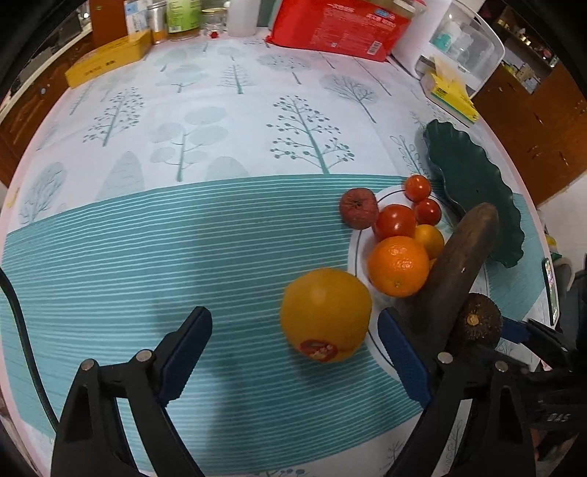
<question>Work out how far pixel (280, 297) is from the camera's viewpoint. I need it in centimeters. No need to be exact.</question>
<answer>15</answer>
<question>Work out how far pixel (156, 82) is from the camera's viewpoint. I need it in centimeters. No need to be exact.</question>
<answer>21</answer>
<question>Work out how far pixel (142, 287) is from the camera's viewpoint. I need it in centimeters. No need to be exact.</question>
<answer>13</answer>
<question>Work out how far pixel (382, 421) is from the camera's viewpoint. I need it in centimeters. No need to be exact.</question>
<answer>13</answer>
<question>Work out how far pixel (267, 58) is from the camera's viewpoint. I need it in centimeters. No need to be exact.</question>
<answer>26</answer>
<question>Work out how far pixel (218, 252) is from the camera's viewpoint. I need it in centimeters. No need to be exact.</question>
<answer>15</answer>
